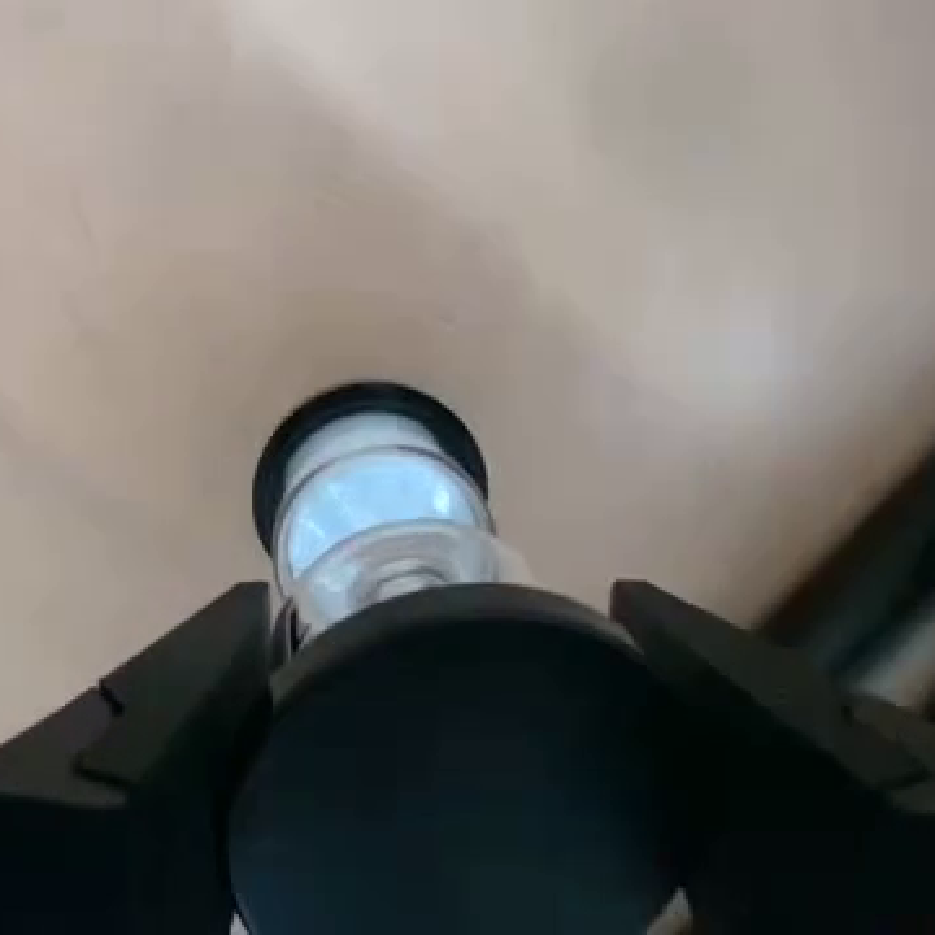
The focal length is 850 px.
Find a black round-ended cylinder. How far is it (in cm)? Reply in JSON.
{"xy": [450, 809], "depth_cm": 8.0}
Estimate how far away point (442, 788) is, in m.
0.08
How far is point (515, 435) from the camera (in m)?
0.21
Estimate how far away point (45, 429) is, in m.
0.20
